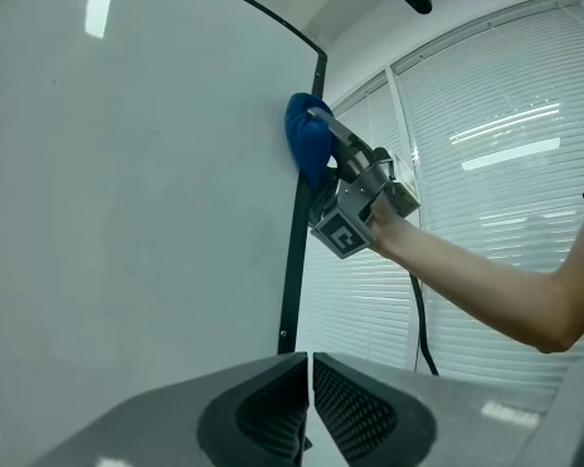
Along the viewing direction, how far away is point (x=461, y=368)?
Answer: ~28.6 centimetres
Point (x=205, y=242) closer than point (x=446, y=351)?
Answer: yep
how much further is point (x=403, y=156) than point (x=181, y=373) from the cam
Answer: ~45.1 centimetres
Estimate depth: point (x=350, y=198).
Answer: ~19.7 centimetres
Length of the straight line joining point (x=403, y=156) and point (x=181, y=373)?
Answer: ~77.8 centimetres
camera to point (x=273, y=287) distance pls
Answer: ~17.4 centimetres
Next, the distance between point (x=350, y=198) and point (x=461, y=368).
Answer: ~50.4 centimetres
